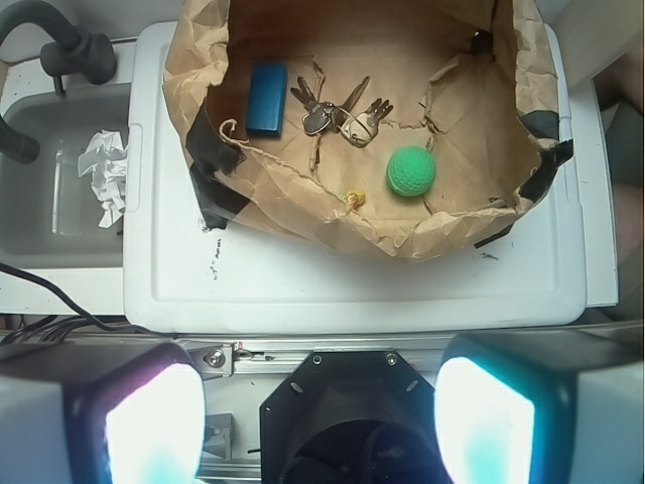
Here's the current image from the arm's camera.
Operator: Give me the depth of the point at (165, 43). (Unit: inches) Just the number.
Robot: 12.1
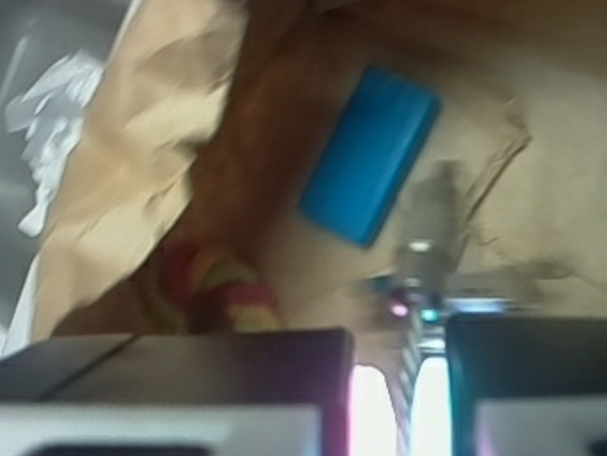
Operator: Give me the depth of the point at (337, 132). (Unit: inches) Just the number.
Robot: 8.5
